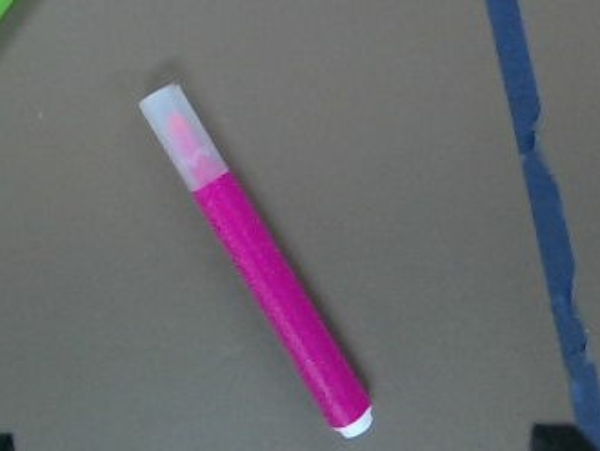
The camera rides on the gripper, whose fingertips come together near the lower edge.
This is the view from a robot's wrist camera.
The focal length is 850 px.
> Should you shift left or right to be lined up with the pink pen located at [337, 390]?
Pretty sure it's right.
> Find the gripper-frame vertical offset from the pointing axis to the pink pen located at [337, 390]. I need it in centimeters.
Move the gripper 3.6 cm down.
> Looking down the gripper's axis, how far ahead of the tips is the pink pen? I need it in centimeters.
Looks like 11.6 cm.
